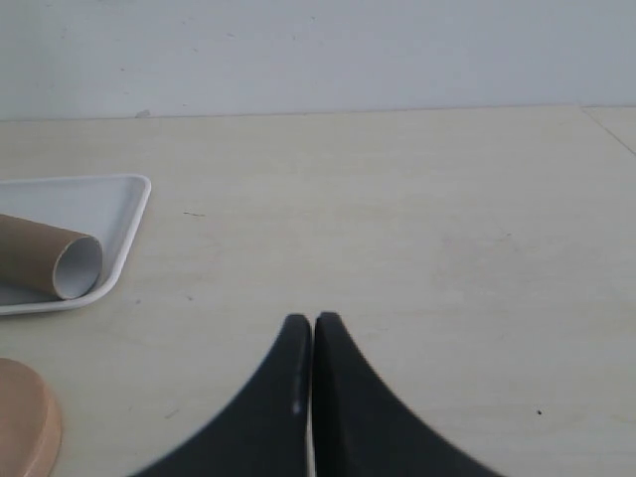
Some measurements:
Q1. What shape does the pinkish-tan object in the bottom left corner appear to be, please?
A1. It appears to be round, though only part of it is in view.

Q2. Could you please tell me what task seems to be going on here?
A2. Possibly moving a tube into or out of a tray

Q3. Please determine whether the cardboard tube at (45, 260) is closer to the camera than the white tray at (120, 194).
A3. Yes

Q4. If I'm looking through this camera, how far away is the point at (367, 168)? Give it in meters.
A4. 0.542 meters

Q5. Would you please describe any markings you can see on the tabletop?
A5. The pale tabletop has a few small dark specks and marks on it.

